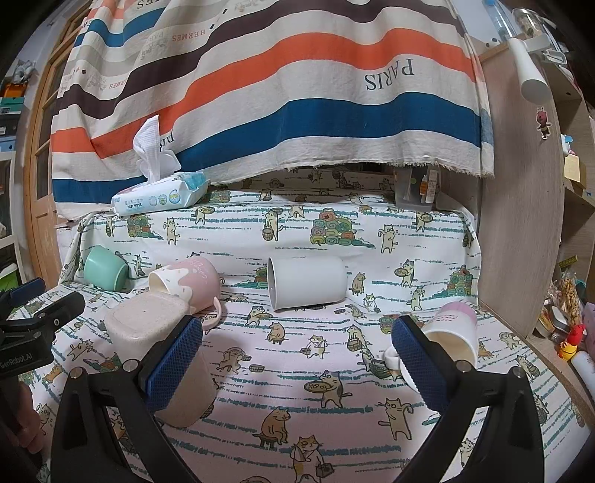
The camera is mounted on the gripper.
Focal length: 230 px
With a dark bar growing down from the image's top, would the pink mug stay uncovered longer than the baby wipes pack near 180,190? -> yes
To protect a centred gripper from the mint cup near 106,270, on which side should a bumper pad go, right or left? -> left
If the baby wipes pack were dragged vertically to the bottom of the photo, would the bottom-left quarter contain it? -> yes
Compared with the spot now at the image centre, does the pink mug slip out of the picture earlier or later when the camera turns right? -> earlier
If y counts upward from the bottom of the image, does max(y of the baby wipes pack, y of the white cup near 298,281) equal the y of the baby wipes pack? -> yes
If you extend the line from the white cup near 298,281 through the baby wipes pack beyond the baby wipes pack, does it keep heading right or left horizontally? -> left
